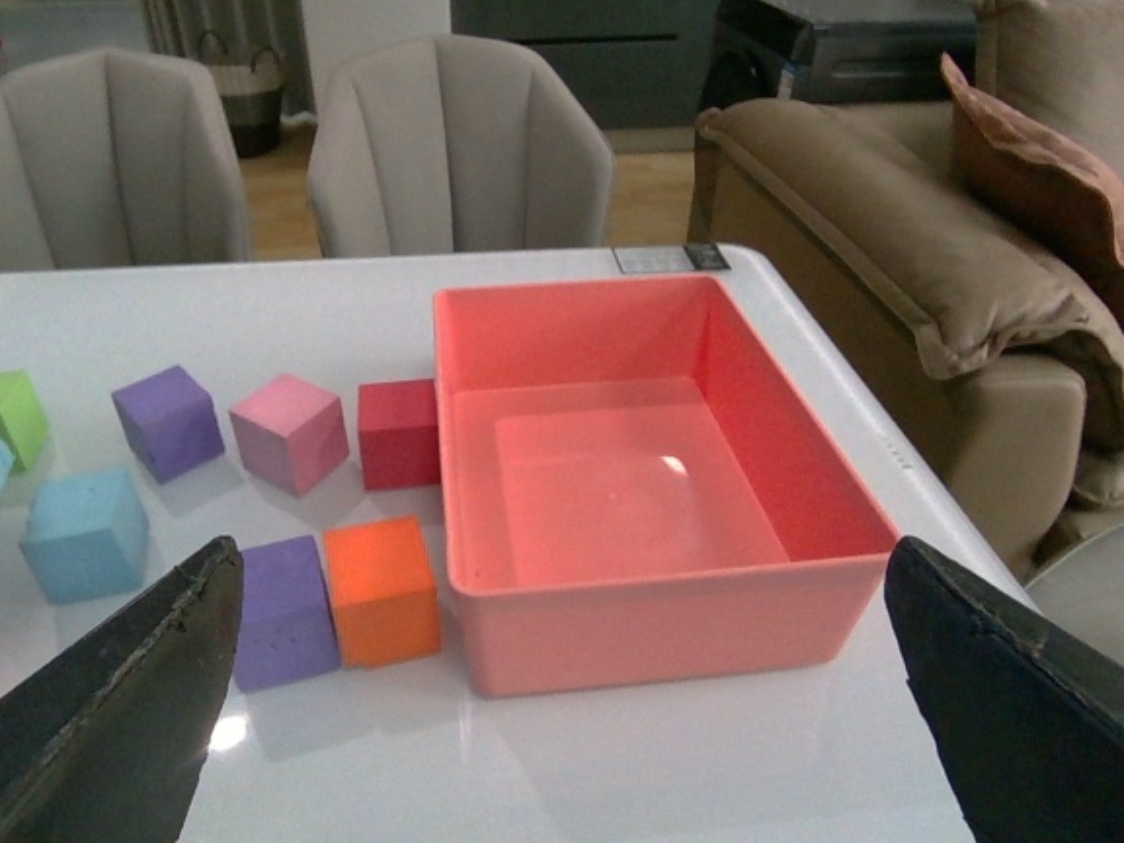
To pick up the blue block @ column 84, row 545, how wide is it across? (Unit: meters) 0.082 m
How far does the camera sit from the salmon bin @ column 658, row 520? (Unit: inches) 22.2 in
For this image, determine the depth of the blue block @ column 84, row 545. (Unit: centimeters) 47.9 cm
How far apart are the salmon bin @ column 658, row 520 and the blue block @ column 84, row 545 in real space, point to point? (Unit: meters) 0.382 m
